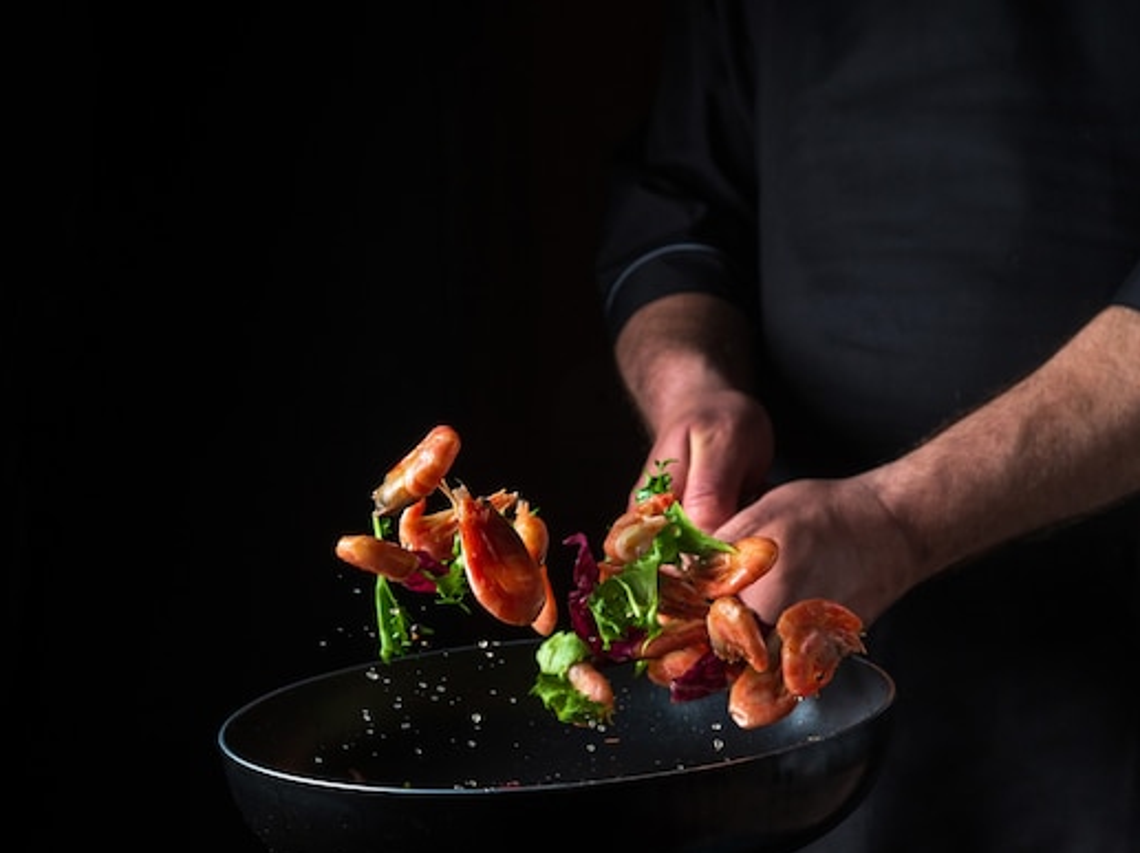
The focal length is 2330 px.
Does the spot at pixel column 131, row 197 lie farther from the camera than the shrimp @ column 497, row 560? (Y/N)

Y

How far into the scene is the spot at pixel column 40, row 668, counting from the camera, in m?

The spot at pixel column 40, row 668 sits about 1.491 metres away.

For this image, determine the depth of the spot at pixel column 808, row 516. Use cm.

About 111.5 centimetres from the camera.

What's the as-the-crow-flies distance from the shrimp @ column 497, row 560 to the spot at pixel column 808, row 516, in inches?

It comes to 6.3 inches.

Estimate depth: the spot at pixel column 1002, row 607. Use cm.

About 136.3 centimetres from the camera.

